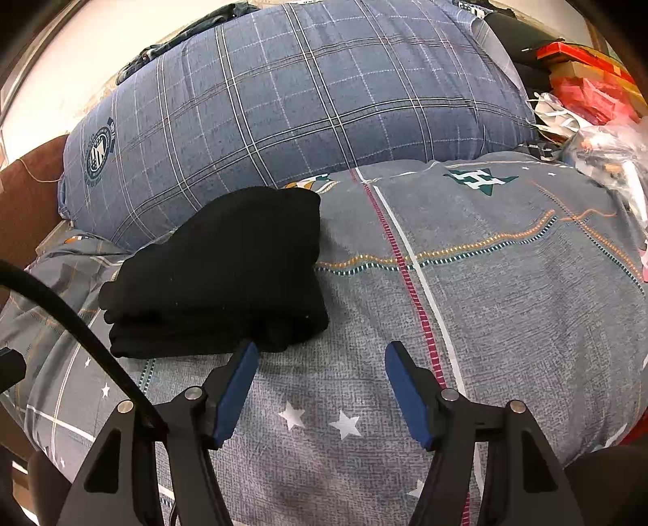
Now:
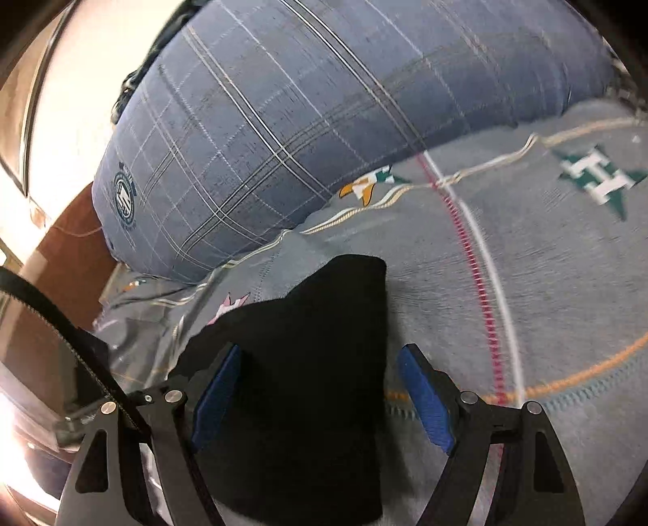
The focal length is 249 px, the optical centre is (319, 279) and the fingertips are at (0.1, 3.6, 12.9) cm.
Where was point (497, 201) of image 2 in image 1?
[402, 188]
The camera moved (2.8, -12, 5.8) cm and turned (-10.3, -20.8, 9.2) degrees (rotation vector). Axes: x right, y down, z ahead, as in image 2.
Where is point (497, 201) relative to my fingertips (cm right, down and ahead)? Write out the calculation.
Match in image 1: (402, 188)
Lens distortion: noticeable, but triangulation still works here
With the camera's turn undone = (402, 188) rotated by (10.3, 20.8, -9.2) degrees = (512, 79)
Parallax in y = 79 - 201 = -122 px
Pixels from centre = 79 - 279 = -200 px
Depth = (focal length * move down - pixels from centre * move ahead) / parallax = (249 * (-12) - (-200) * 5.8) / (-122) = (-2988 - (-1160)) / (-122) = -1828 / (-122) = 15.0 cm
Right of the camera: about 13.8 cm
Down from the camera: about -6.0 cm
Offset = (right, down, depth) - fingertips = (13.8, -6.0, 15.0) - (0.1, 3.6, 12.9) = (13.7, -9.6, 2.1) cm
If I closed now, would that point be between the fingertips? no
